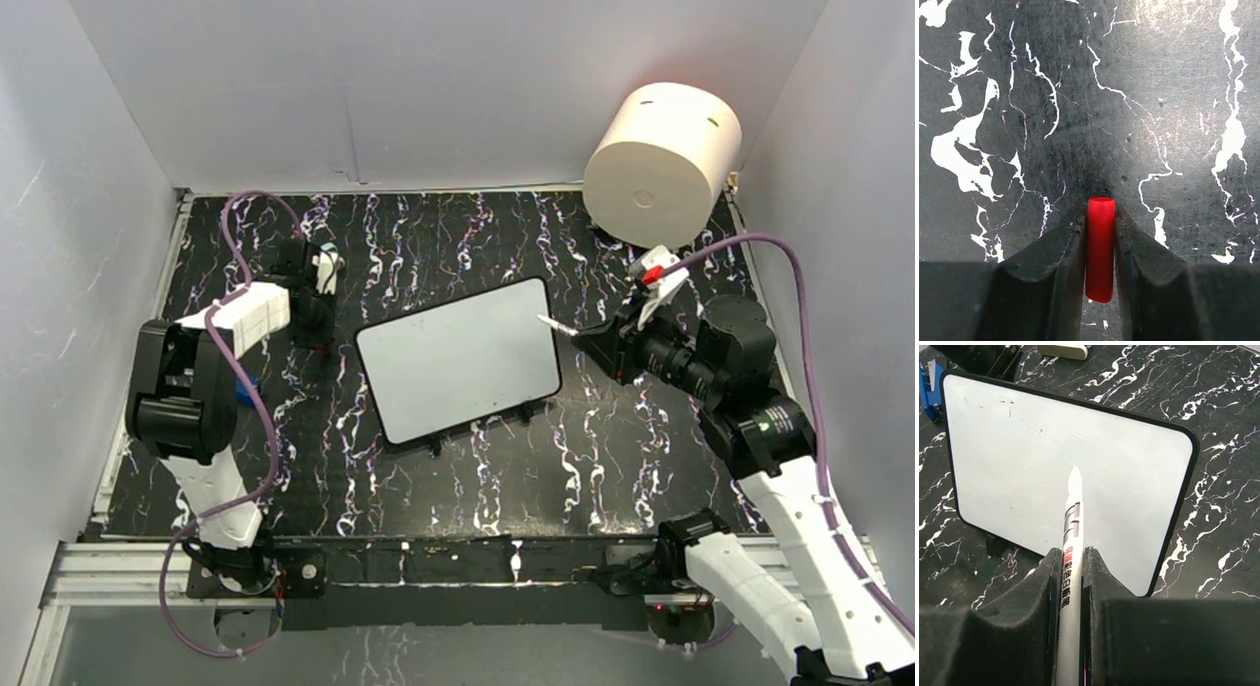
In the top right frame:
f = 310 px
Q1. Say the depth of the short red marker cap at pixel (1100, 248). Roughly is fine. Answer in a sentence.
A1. I'd estimate 5 in.

